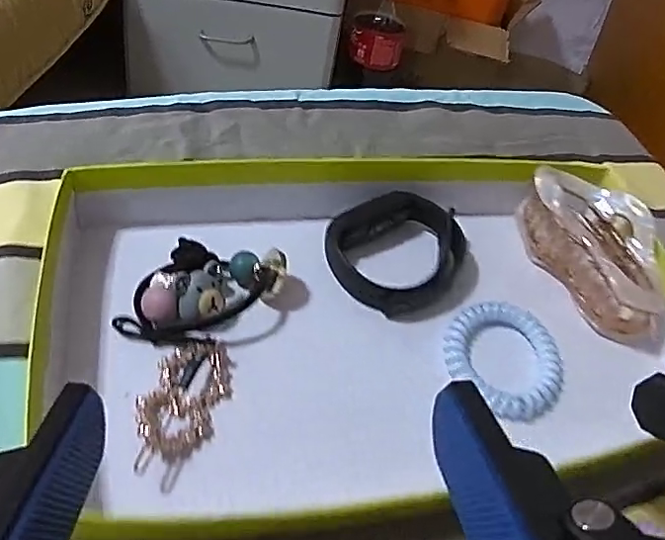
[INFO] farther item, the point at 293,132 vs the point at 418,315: The point at 293,132.
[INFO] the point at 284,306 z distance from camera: 0.251 m.
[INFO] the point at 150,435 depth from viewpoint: 0.199 m.
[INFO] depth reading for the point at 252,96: 0.348 m.
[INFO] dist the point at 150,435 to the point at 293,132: 0.194 m.
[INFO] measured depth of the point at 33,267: 0.241 m.
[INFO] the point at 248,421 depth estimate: 0.214 m.
